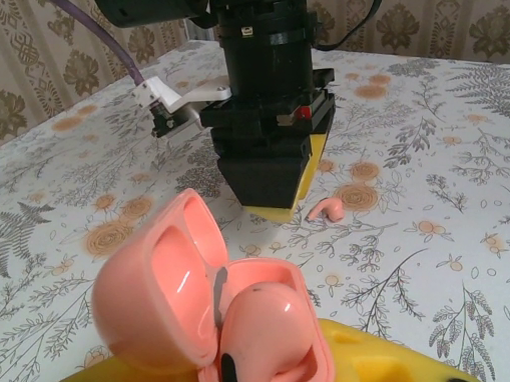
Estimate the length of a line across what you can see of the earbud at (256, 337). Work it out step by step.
Real span ≈ 1.5 cm
Edges: (220, 337), (313, 337)
Apparent span = 313 - 220 = 93 px
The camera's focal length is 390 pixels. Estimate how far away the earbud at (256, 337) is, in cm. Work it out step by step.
Depth = focal length · real span / apparent span = 390 · 1.5 / 93 = 6.3 cm
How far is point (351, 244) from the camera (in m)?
0.305
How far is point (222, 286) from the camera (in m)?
0.082
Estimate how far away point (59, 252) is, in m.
0.334
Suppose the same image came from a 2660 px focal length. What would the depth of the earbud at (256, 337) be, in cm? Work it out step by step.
Depth = focal length · real span / apparent span = 2660 · 1.5 / 93 = 42.9 cm
